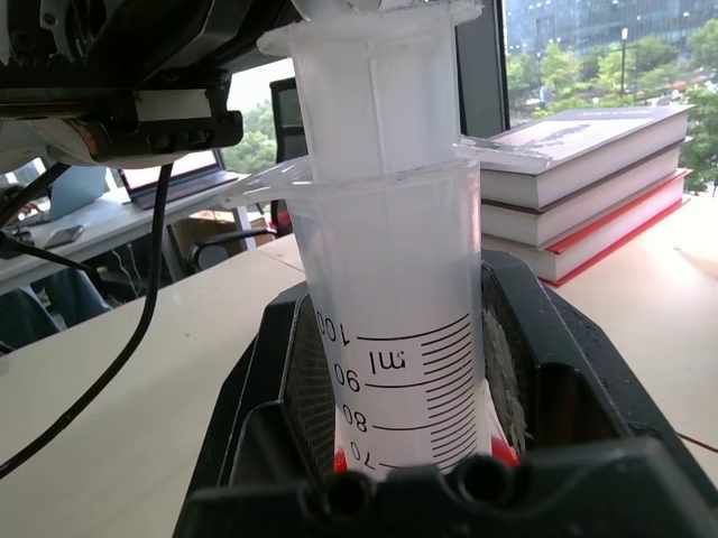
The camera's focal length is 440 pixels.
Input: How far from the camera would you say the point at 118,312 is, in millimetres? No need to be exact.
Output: ~499 millimetres
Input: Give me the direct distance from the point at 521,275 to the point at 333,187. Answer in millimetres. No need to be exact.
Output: ~37 millimetres
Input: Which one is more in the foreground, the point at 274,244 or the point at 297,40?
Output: the point at 297,40
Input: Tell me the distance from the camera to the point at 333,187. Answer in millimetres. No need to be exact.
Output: ~71 millimetres
